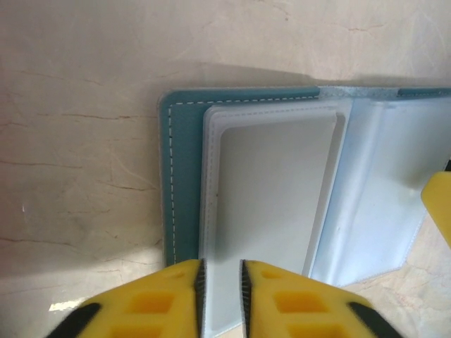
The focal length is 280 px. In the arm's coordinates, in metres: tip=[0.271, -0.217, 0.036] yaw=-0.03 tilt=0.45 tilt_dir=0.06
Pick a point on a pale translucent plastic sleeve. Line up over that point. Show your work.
Pale translucent plastic sleeve: pixel (210, 197)
Where the gripper would land: (215, 261)
Gap right in the picture ≈ -0.002 m
Gap up in the picture ≈ 0.027 m
Picture right, in the arm's axes = (cos(yaw), sin(yaw)) = (cos(-0.03), sin(-0.03)) = (1.000, -0.030)
Picture up, in the arm's axes = (-sin(yaw), cos(yaw)) = (0.030, 1.000)
Move = gap right * picture right + gap up * picture up = -0.002 * (1.000, -0.030) + 0.027 * (0.030, 1.000) = (-0.001, 0.027) m
New position = tip + move = (0.271, -0.217) + (-0.001, 0.027) = (0.270, -0.190) m
Distance to move = sqrt((-0.001)^2 + 0.027^2) = 0.027 m
Lined up already (within 0.02 m)? 0.027 >= 0.02, so no
